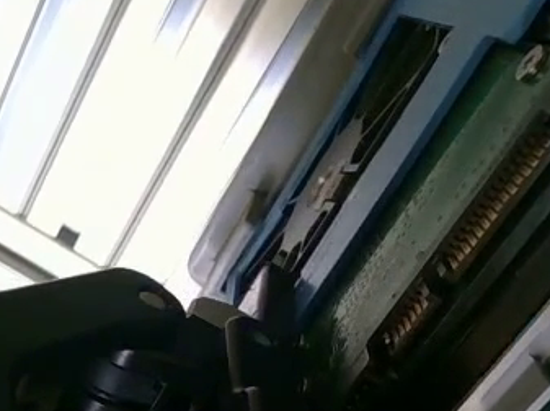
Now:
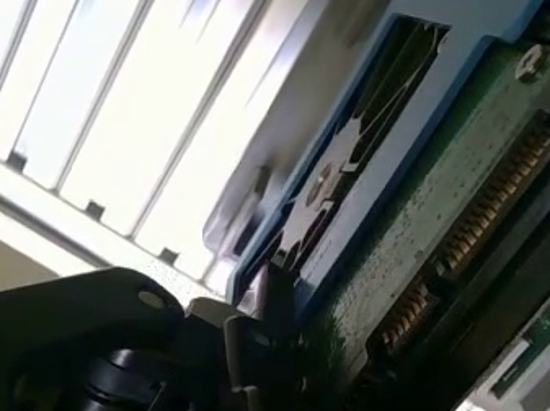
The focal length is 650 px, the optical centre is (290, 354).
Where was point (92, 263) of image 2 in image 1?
hidden
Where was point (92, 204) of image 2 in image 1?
[64, 230]
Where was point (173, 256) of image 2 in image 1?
hidden
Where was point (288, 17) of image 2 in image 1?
[283, 20]
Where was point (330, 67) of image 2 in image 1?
[332, 78]
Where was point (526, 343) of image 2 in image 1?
out of view
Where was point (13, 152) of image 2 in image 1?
out of view
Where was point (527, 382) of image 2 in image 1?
out of view
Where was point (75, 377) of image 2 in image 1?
on the gripper
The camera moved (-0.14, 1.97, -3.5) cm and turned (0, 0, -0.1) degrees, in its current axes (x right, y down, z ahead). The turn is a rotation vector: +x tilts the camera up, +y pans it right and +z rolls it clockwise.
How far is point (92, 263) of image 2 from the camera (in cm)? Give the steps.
Same point in image 1: hidden, so can't triangulate
Depth ≈ 32.8 cm
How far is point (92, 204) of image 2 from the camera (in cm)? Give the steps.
Same point in image 1: (64, 230)
Lens distortion: small
Without the rotation = (64, 230) rotated by (0, 0, 0.1) degrees = (64, 230)
Parallax in x = 64 - 92 = -28 px
Pixels from centre = 64 - 290 = -226 px
Depth = (focal length · move right - pixels from centre · move ahead) / parallax = (650 · (-0.14) - (-226) · (-3.5)) / (-28) = (-91 - 791) / (-28) = -882 / (-28) = 31.5 cm
